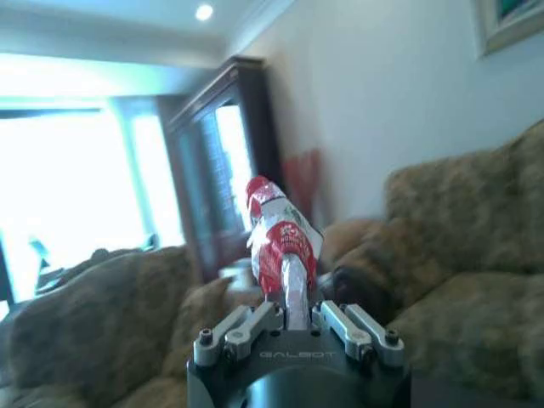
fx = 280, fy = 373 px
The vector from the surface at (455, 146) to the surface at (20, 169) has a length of 4.1 m.
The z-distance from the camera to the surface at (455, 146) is 1.9 m.
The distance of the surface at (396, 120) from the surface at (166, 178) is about 3.0 m.
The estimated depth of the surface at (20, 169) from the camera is 3.0 m.
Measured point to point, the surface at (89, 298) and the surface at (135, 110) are 2.7 m apart.
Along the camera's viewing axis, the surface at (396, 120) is 2.1 m out.
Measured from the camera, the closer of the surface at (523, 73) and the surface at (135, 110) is the surface at (523, 73).
